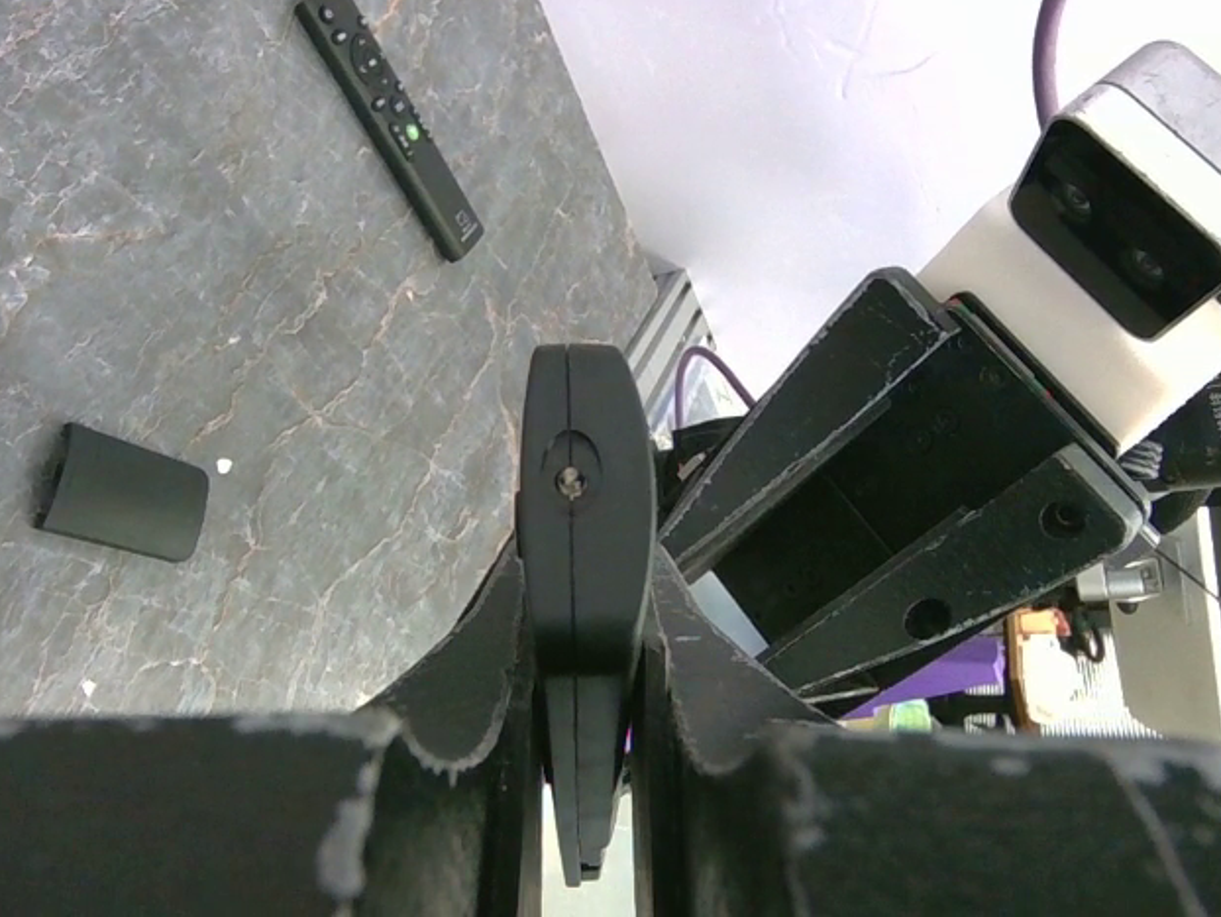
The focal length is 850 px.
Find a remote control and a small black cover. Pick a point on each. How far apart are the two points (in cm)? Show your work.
Remote control: at (332, 22), depth ≈ 42.9 cm
Small black cover: at (124, 499), depth ≈ 30.4 cm
Offset in the image plane ≈ 23.8 cm
Depth offset = 42.9 − 30.4 = 12.5 cm
Straight-line distance = √(offset in the image plane² + depth offset²) = √(23.8² + 12.5²) = 26.9 cm
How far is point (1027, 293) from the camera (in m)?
0.185
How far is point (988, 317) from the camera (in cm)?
18.8
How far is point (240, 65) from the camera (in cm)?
38.6
